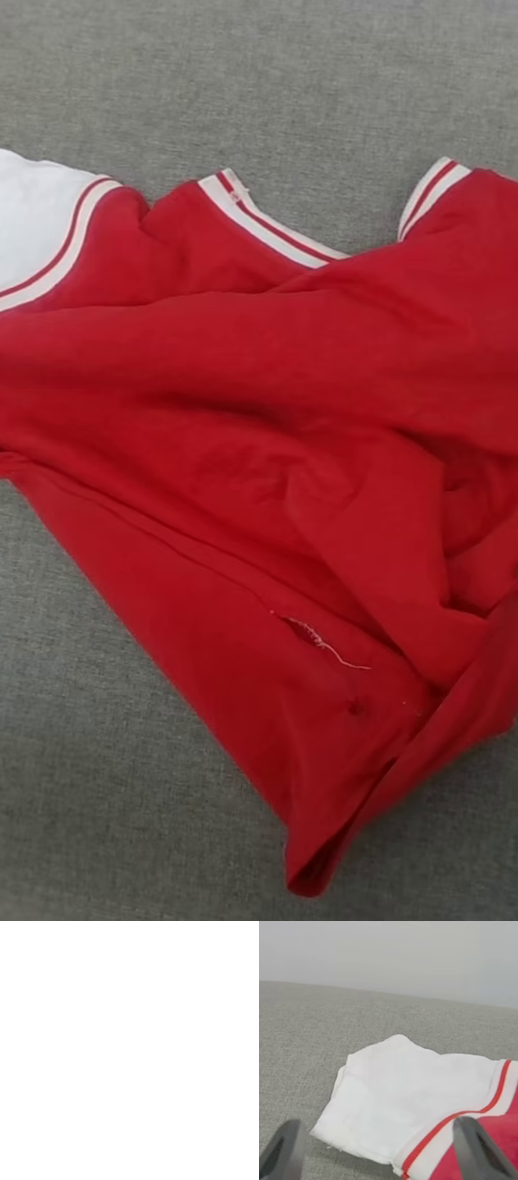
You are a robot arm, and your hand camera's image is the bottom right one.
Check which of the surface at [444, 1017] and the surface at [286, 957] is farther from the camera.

The surface at [286, 957].

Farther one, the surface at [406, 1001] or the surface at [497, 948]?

The surface at [497, 948].

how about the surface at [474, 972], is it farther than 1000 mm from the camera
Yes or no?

No.

